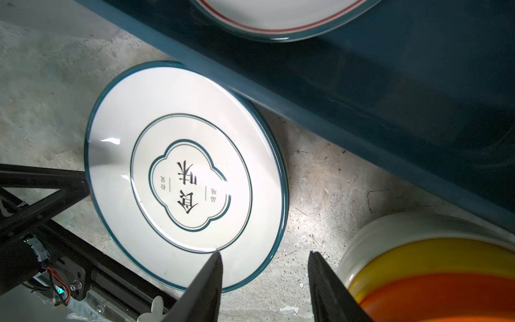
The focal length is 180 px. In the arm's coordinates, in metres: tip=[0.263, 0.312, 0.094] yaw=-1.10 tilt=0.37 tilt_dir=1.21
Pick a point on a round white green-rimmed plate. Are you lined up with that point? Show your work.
Round white green-rimmed plate: at (185, 162)
Going straight down, the gripper lands at: (278, 214)
Offset right in the picture ≈ -0.093 m
Offset up in the picture ≈ 0.032 m
Picture right, in the arm's axes = (cos(yaw), sin(yaw)) = (cos(-1.10), sin(-1.10)) = (0.454, -0.891)
Picture up, in the arm's axes = (-sin(yaw), cos(yaw)) = (0.891, 0.454)
Move = offset right × picture right + offset up × picture up = -0.093 × (0.454, -0.891) + 0.032 × (0.891, 0.454) = (-0.014, 0.097) m
Target = tip + move = (0.263, 0.312) + (-0.014, 0.097) = (0.249, 0.409) m
Distance to move = √((-0.014)² + 0.097²) = 0.098 m
Lined up (within 0.02 m)? 0.098 ≥ 0.02, so no
